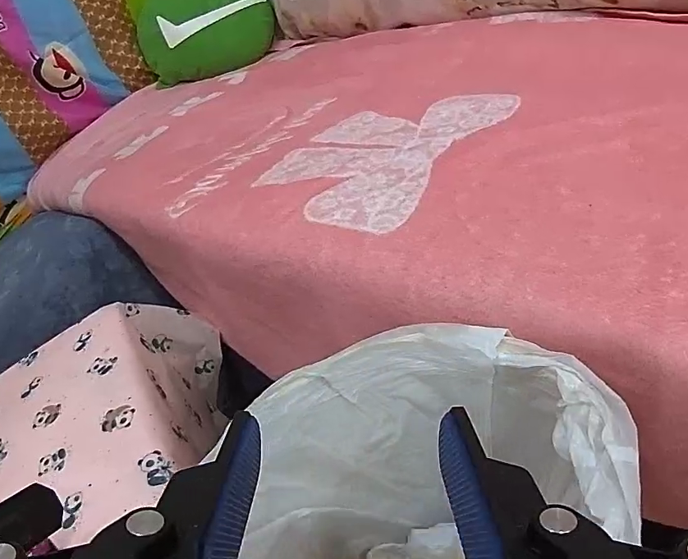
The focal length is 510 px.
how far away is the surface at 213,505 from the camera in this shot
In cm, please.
about 8.8 centimeters

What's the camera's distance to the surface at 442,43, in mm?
about 770 millimeters

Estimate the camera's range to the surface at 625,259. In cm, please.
about 29.8 centimeters

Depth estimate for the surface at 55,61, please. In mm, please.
about 971 millimeters

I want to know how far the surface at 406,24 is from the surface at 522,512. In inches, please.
about 42.3 inches

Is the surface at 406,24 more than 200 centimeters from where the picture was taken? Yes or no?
no

